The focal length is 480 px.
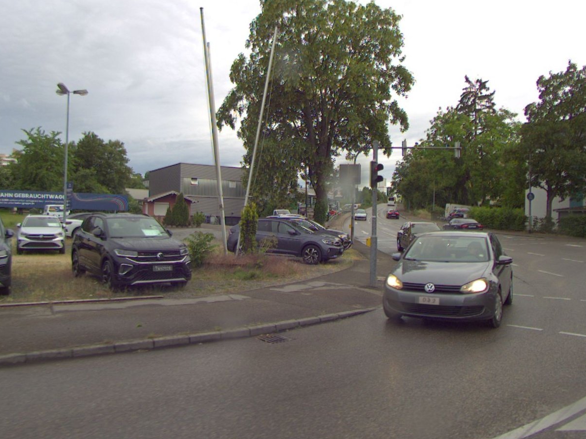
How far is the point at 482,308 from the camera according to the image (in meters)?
8.07

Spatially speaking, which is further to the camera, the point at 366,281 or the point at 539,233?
the point at 539,233

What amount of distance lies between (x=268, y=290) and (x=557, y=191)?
3436cm

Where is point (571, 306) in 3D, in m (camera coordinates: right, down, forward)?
(4.92, 1.50, 9.14)

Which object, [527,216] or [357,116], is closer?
[357,116]

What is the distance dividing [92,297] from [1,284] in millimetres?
1982

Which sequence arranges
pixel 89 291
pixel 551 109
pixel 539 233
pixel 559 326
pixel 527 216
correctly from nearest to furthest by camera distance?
pixel 559 326, pixel 89 291, pixel 539 233, pixel 551 109, pixel 527 216

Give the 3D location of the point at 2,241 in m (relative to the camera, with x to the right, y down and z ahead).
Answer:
(-5.63, 0.41, 8.81)

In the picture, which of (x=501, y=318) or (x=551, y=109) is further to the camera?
(x=551, y=109)

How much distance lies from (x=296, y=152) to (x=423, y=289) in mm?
19730

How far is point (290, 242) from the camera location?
54.4 ft

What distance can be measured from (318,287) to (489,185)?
62.0 meters

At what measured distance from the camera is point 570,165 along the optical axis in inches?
1458

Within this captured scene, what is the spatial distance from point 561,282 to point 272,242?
8.45 meters

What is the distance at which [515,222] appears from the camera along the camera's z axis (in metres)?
42.1

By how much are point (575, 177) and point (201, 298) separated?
36.3m

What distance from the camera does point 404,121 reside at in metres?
30.9

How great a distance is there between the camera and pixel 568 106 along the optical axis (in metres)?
37.5

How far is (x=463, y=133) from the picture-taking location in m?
68.4

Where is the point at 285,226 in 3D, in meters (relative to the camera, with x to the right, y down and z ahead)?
(-0.31, 0.23, 16.60)

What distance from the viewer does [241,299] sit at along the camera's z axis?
8815 millimetres

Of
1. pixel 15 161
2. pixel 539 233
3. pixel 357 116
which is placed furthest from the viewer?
pixel 15 161

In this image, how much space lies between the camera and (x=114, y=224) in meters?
11.9
